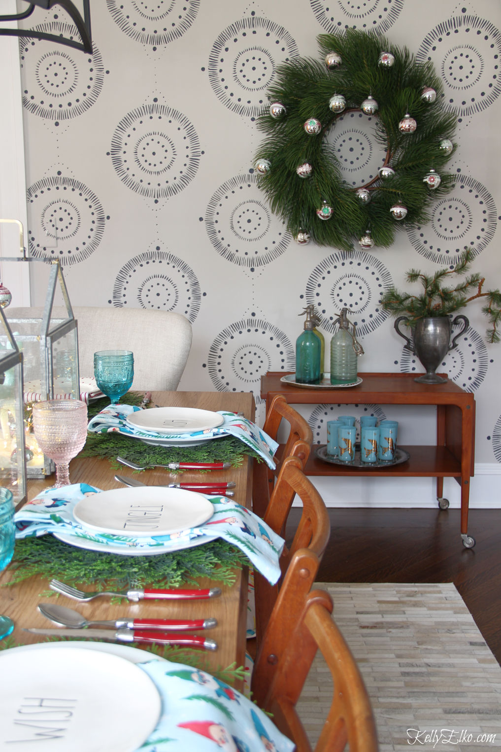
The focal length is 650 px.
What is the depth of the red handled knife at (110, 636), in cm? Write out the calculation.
Edge pixels: (27, 629), (216, 645)
Actual size across the line of sight: about 19.0 cm
Apparent size = sqrt((216 - 27)^2 + (645 - 629)^2) = 190 px
Distance = focal length * actual size / apparent size = 650 * 19.0 / 190 = 65.0 cm
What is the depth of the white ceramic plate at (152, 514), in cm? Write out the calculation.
Edge pixels: (73, 515), (213, 508)
Actual size across the line of sight: about 19.9 cm
Apparent size = sqrt((213 - 73)^2 + (515 - 508)^2) = 140 px
Distance = focal length * actual size / apparent size = 650 * 19.9 / 140 = 92.4 cm
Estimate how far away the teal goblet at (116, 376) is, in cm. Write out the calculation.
Edge pixels: (113, 350), (113, 404)
Actual size across the line of sight: about 12.0 cm
Apparent size = 404 - 350 = 54 px
Distance = focal length * actual size / apparent size = 650 * 12.0 / 54 = 144.4 cm
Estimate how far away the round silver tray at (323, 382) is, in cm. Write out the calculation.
Edge pixels: (280, 381), (362, 381)
Actual size across the line of sight: about 34.2 cm
Apparent size = 362 - 280 = 82 px
Distance = focal length * actual size / apparent size = 650 * 34.2 / 82 = 271.1 cm
